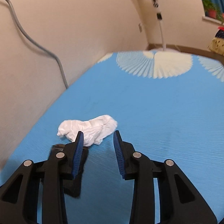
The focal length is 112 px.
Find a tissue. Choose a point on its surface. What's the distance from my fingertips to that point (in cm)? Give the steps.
Where the fingertips would meet: at (98, 138), depth ≈ 12.9 cm
Tissue: at (90, 128), depth ≈ 16.8 cm
Ahead = object depth - fingertip depth = 16.8 - 12.9 = 3.9 cm
Right of the fingertips ≈ -1.2 cm
Down from the fingertips ≈ -0.5 cm
Total distance = √(ahead² + right² + down²) = √(3.9² + (-1.2)² + (-0.5)²) = 4.1 cm
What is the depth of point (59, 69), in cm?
27.3
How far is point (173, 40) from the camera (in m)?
0.854
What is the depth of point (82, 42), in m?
0.314
